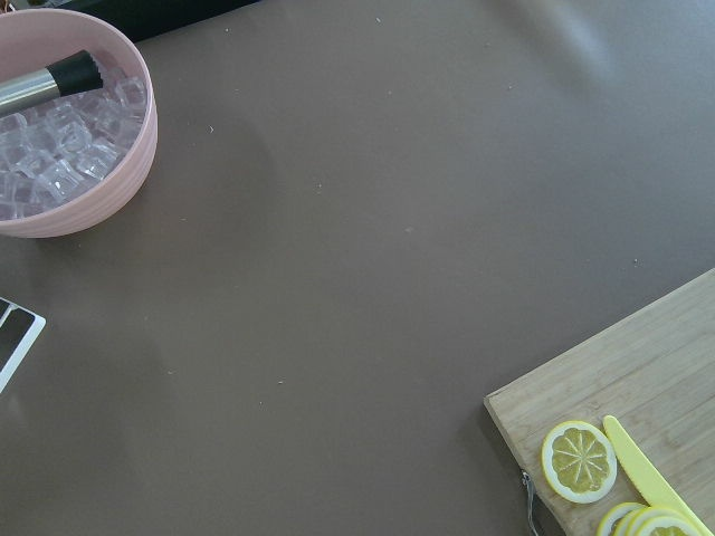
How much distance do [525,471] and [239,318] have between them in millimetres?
261

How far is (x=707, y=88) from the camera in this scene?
1.787 feet

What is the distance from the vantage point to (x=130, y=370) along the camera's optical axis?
0.43 metres

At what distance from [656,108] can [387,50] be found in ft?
0.93

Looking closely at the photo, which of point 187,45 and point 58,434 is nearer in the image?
point 58,434

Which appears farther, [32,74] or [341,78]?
[341,78]

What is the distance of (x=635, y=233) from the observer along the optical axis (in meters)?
0.48

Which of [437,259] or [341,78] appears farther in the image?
[341,78]

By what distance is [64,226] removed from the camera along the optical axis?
39.3 centimetres

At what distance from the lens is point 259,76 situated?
0.53 metres

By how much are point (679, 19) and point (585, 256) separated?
1.057 feet

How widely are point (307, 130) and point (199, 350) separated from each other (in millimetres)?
233

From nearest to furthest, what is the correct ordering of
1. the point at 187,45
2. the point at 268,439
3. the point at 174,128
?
the point at 268,439 < the point at 174,128 < the point at 187,45

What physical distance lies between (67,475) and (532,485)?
358 mm

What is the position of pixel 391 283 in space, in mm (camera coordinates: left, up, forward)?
(-30, -11, 460)

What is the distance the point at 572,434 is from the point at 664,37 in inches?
17.71

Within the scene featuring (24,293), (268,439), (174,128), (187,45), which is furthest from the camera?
(187,45)

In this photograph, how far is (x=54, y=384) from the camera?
16.59 inches

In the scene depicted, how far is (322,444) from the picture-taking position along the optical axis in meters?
0.41

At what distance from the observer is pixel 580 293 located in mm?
463

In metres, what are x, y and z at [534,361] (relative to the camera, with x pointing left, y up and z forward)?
(-0.150, -0.077, 0.441)

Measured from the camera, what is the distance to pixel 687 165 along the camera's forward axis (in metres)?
0.51

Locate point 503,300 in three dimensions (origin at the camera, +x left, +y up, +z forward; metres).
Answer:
(-0.128, -0.026, 0.458)
